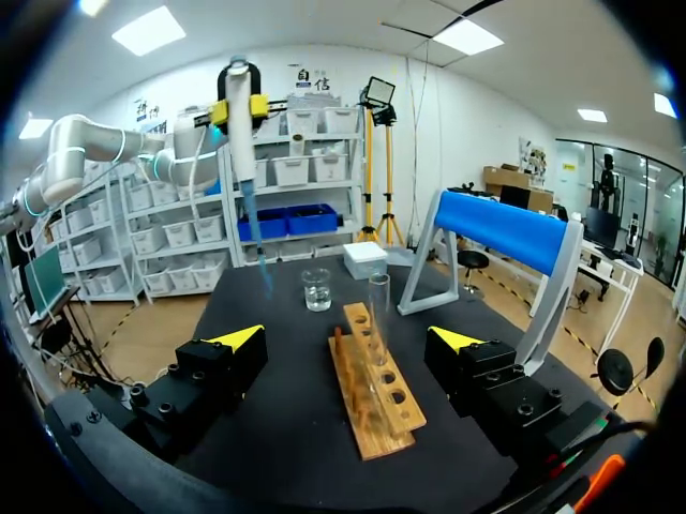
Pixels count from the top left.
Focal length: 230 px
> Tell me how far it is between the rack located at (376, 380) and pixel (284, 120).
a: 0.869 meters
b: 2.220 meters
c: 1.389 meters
b: 2.220 meters
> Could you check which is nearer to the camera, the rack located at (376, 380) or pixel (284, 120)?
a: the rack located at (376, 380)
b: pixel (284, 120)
a: the rack located at (376, 380)
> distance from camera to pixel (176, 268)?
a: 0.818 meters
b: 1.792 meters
b: 1.792 meters
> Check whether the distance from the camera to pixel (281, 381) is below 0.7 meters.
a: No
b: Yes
b: Yes
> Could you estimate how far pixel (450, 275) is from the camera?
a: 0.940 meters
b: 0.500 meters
b: 0.500 meters
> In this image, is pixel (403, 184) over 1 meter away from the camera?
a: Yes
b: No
a: Yes
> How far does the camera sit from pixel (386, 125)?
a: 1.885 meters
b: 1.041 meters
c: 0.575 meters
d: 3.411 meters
a: 1.885 meters
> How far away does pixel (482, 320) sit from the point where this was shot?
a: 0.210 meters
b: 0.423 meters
b: 0.423 meters
